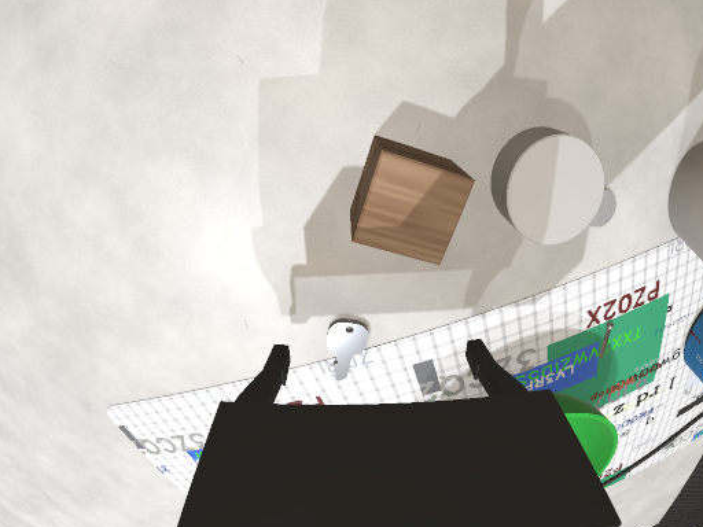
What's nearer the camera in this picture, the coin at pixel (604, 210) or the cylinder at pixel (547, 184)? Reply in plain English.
Weighing the coin at pixel (604, 210) against the cylinder at pixel (547, 184) for camera distance, the nearer is the cylinder.
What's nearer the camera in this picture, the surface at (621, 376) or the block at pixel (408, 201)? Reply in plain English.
Weighing the surface at (621, 376) against the block at pixel (408, 201) for camera distance, the nearer is the block at pixel (408, 201).
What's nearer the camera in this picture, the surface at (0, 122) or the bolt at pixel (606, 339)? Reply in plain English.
Weighing the surface at (0, 122) against the bolt at pixel (606, 339) for camera distance, the nearer is the surface at (0, 122).
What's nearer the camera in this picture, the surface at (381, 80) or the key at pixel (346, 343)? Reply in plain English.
Weighing the surface at (381, 80) against the key at pixel (346, 343) for camera distance, the nearer is the surface at (381, 80).
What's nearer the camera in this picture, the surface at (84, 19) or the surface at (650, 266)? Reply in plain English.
Weighing the surface at (84, 19) against the surface at (650, 266) for camera distance, the nearer is the surface at (84, 19).
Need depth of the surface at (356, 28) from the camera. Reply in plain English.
The estimated depth of the surface at (356, 28) from the camera is 13.6 cm.
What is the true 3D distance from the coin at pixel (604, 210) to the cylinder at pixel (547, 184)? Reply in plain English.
The Euclidean distance from the coin at pixel (604, 210) to the cylinder at pixel (547, 184) measures 5.3 cm.
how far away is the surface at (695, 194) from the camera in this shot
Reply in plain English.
Measured from the camera, the surface at (695, 194) is 14.3 cm away.
